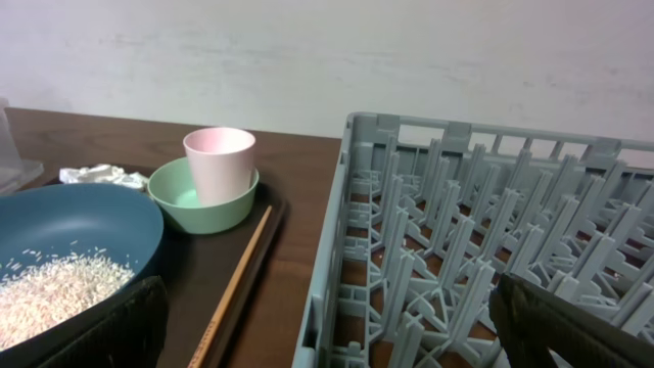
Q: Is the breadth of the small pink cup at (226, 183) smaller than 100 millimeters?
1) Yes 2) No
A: 1
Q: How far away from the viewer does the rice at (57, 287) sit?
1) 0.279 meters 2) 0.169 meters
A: 1
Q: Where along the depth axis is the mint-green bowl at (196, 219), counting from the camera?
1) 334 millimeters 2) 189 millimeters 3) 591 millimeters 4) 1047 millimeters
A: 1
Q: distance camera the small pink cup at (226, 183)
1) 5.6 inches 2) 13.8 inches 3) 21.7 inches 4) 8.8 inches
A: 2
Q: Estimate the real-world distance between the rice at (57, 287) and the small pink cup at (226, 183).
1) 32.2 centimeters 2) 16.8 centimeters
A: 2
